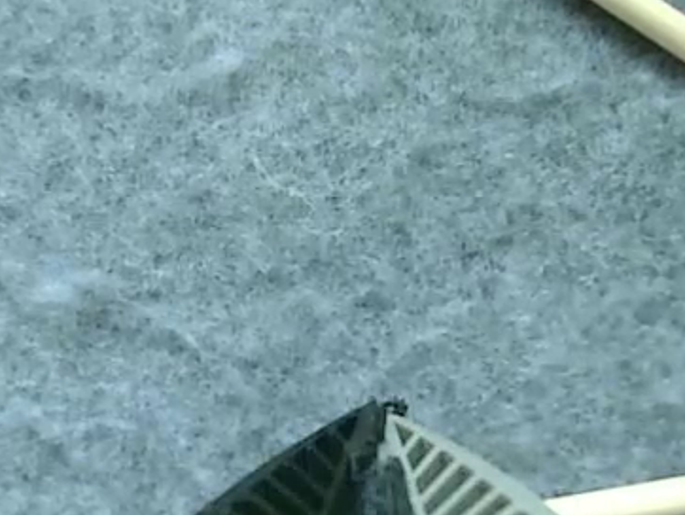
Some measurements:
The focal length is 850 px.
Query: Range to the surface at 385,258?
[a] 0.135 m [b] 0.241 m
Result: a
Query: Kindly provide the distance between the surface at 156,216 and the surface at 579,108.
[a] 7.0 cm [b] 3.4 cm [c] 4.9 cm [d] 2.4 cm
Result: a
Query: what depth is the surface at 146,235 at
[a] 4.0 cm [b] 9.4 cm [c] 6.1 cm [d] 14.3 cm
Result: d
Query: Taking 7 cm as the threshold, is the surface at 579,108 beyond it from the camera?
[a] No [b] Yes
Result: b
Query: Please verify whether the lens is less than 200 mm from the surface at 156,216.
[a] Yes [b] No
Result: a
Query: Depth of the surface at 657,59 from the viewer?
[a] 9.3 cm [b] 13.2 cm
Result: b
